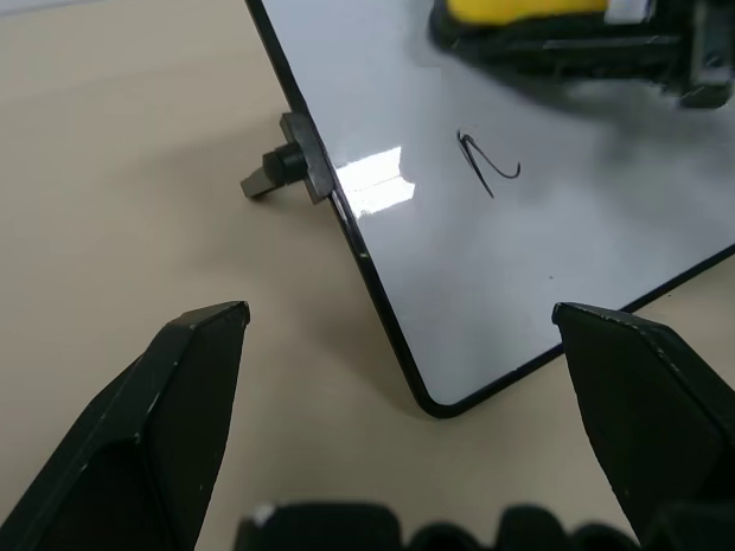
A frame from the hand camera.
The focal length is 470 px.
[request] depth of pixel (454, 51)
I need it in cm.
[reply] 18.0
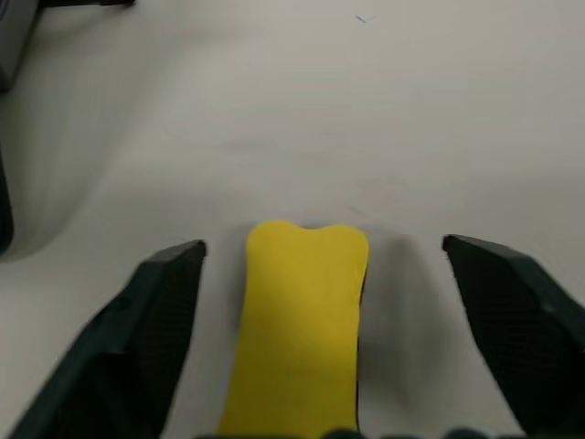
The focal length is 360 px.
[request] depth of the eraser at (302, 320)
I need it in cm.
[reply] 9.2
